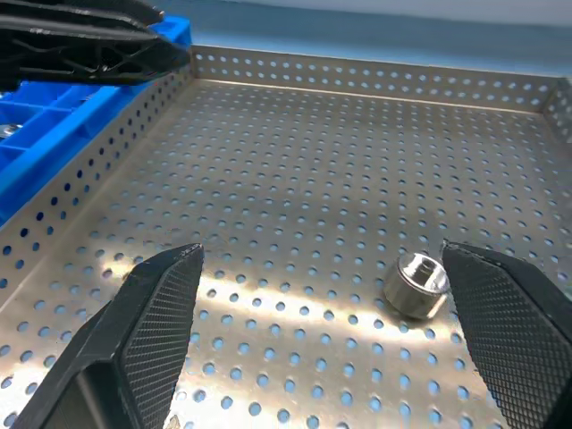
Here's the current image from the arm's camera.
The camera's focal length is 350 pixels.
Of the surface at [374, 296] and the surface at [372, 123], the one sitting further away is the surface at [372, 123].
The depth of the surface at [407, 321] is 23.2cm.
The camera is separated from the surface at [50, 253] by 26.6cm.
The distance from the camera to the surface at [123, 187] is 32.3cm.
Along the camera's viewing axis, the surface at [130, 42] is 15.1cm out.
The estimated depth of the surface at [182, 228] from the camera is 29.2cm.
